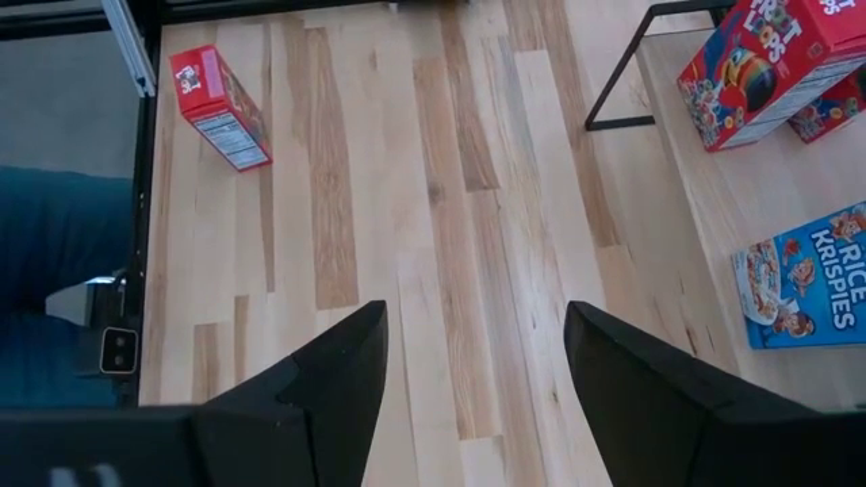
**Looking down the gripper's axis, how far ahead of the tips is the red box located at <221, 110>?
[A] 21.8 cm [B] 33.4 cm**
B

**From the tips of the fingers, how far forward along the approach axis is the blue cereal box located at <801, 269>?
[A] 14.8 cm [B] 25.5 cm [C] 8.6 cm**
A

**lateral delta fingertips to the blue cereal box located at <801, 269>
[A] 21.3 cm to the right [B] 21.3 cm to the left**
A

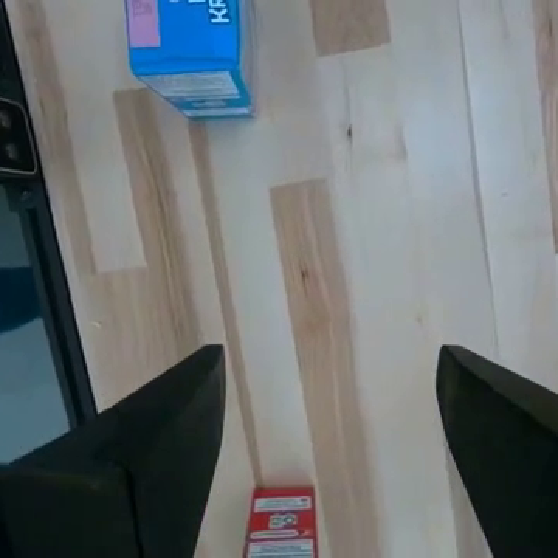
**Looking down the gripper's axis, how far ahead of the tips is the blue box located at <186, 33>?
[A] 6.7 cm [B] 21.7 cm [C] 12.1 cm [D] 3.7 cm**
C

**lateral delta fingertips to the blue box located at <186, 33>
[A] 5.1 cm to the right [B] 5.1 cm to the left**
B

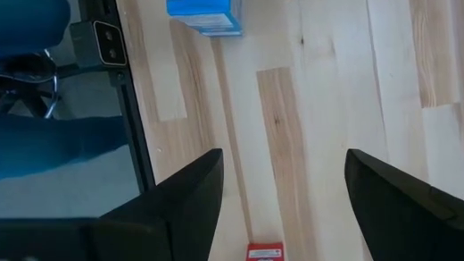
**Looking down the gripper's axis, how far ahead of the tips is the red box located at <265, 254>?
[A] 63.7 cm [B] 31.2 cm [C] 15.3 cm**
C

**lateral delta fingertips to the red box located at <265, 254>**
0.4 cm to the left

